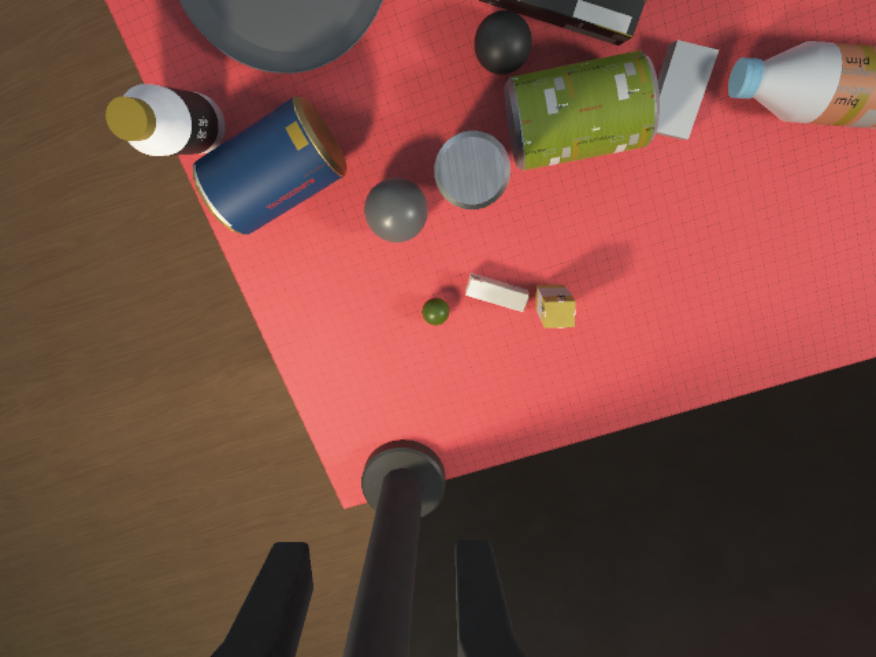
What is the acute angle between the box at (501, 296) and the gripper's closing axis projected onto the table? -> 17 degrees
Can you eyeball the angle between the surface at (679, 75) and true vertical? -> 90 degrees
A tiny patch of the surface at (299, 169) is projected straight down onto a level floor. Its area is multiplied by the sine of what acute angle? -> 64 degrees
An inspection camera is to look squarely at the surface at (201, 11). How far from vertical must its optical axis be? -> 28 degrees
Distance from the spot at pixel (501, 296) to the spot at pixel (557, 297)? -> 6 cm
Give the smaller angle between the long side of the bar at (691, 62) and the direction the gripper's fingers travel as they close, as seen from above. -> 77 degrees
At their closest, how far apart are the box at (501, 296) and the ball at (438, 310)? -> 2 cm
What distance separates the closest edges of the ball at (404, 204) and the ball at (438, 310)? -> 6 cm
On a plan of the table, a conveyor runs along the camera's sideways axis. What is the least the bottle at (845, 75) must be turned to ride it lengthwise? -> 4 degrees
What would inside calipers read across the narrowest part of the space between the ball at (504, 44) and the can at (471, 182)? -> 5 cm
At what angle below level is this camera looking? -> 72 degrees
